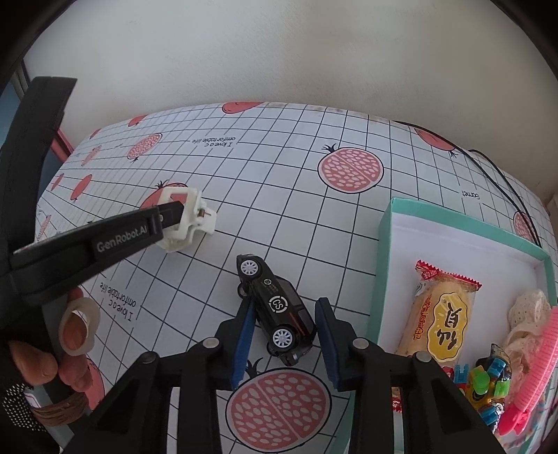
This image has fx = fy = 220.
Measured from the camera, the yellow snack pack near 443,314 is 9.6 cm away.
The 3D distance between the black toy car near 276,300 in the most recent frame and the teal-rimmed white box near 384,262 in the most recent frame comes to 7.3 cm.
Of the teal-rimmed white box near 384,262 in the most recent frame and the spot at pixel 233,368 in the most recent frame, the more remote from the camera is the teal-rimmed white box near 384,262 in the most recent frame.
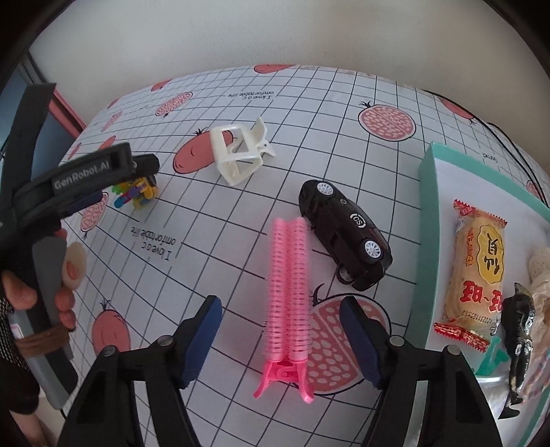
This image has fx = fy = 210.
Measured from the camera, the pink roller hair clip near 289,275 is 11.2 cm away.
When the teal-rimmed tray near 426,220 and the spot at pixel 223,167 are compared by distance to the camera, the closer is the teal-rimmed tray near 426,220.
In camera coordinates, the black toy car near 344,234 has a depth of 11.1 cm.
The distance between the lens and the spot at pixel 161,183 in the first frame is 21.7 cm.
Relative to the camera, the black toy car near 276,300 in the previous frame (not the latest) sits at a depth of 10.9 cm.
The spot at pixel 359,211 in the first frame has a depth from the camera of 16.9 cm.
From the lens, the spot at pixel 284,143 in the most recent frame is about 18.0 cm away.
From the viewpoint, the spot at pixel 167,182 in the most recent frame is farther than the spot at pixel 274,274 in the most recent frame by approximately 7.5 cm.
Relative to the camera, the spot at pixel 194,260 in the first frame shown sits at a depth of 16.5 cm.
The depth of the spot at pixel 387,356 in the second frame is 6.5 cm.
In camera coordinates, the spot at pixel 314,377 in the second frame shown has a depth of 10.9 cm.
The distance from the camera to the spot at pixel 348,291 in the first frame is 14.1 cm.
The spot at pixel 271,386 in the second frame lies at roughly 11.1 cm from the camera.
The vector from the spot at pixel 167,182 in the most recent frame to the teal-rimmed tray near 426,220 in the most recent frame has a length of 23.3 cm.
